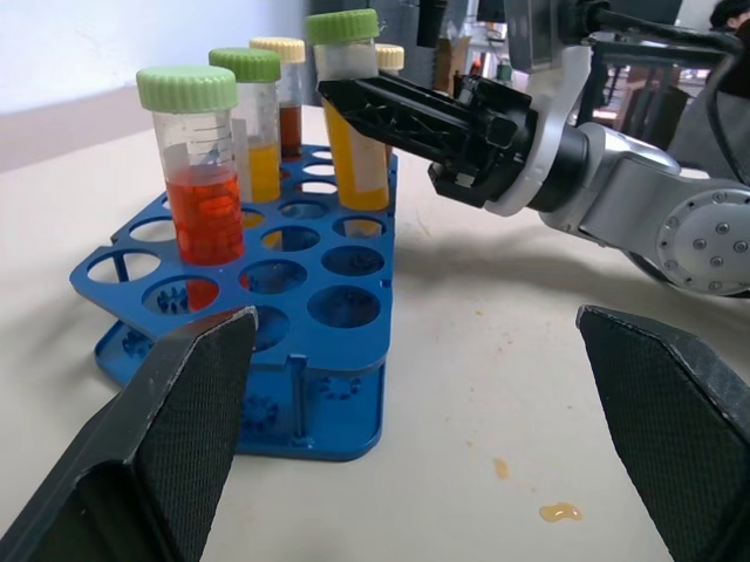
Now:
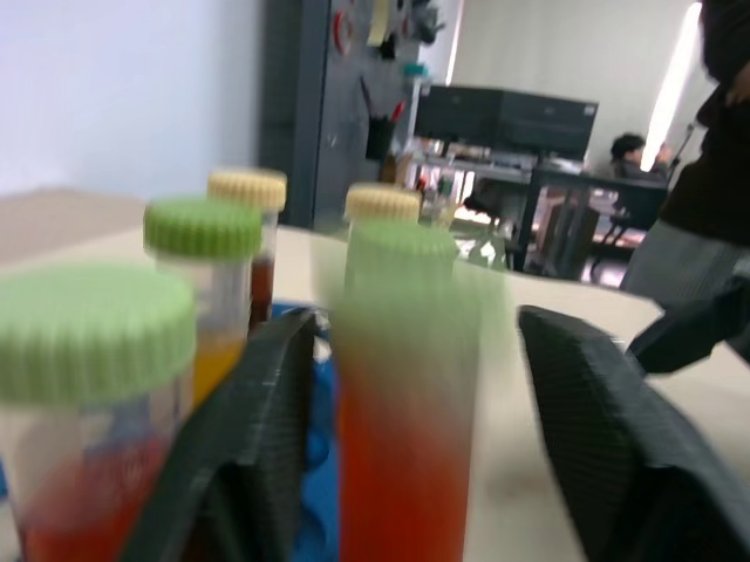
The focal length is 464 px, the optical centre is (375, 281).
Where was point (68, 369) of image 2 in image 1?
[181, 95]
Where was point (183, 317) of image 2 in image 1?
[227, 78]
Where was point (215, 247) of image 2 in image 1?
[247, 73]
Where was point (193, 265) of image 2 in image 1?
[238, 83]
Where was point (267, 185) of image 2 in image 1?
[289, 42]
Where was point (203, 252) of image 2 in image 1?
[243, 74]
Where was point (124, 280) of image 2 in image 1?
[200, 66]
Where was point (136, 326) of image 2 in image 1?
[207, 78]
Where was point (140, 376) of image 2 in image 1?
[210, 105]
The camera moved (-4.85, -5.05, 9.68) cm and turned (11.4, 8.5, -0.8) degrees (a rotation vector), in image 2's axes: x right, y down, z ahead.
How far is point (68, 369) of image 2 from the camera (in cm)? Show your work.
Match in image 1: (181, 95)
Lens distortion: small
Corrected for the turn = (181, 95) rotated by (-11.4, -8.5, 0.8) degrees = (111, 183)
Parallax in y = 183 - 369 = -186 px
Pixels from centre = 183 - 281 = -98 px
Depth = (focal length * move down - pixels from centre * move ahead) / parallax = (464 * (-5.05) - (-98) * 9.68) / (-186) = (-2343.2 - (-948.64)) / (-186) = -1394.56 / (-186) = 7.5 cm
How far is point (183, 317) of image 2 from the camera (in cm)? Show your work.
Match in image 1: (227, 78)
Lens distortion: small
Corrected for the turn = (227, 78) rotated by (-11.4, -8.5, 0.8) degrees = (162, 170)
Parallax in y = 170 - 317 = -147 px
Pixels from centre = 170 - 281 = -111 px
Depth = (focal length * move down - pixels from centre * move ahead) / parallax = (464 * (-5.05) - (-111) * 9.68) / (-147) = (-2343.2 - (-1074.48)) / (-147) = -1268.72 / (-147) = 8.6 cm
